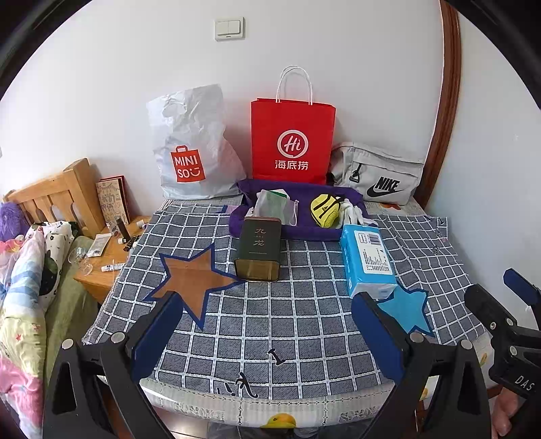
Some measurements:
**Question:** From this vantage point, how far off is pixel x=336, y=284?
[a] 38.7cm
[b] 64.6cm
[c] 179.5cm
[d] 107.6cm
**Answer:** [a] 38.7cm

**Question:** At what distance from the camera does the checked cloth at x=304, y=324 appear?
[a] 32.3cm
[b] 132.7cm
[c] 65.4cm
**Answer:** [a] 32.3cm

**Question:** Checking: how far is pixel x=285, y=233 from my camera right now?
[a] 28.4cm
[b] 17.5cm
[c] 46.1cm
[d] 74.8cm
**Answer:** [c] 46.1cm

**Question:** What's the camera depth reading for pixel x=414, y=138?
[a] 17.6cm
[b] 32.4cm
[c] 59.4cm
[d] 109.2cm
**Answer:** [c] 59.4cm

